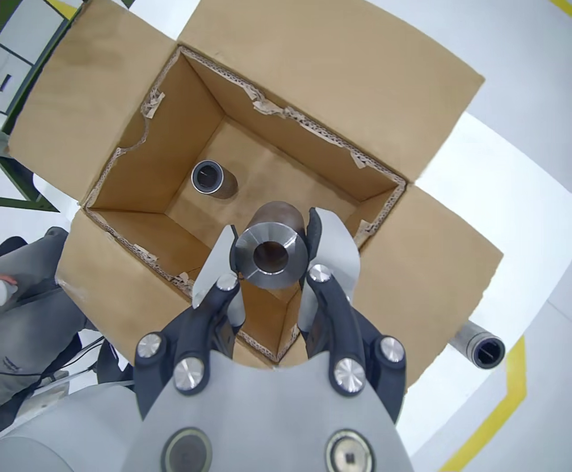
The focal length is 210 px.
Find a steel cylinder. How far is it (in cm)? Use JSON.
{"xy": [272, 256], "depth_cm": 11.0}
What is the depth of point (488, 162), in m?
0.33
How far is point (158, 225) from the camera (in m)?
0.34
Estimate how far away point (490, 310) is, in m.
0.33
